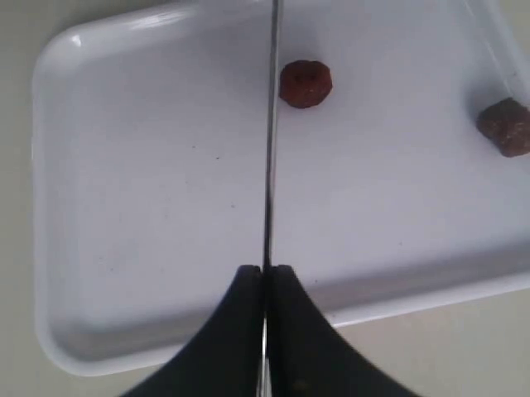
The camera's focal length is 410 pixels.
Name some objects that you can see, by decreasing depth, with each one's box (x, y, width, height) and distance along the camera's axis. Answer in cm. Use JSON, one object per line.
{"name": "white tray", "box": [33, 0, 497, 375], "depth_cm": 22.6}
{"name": "dark red lump", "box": [279, 60, 54, 48], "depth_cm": 20.3}
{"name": "dark red lump", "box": [476, 98, 54, 59], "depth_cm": 18.5}

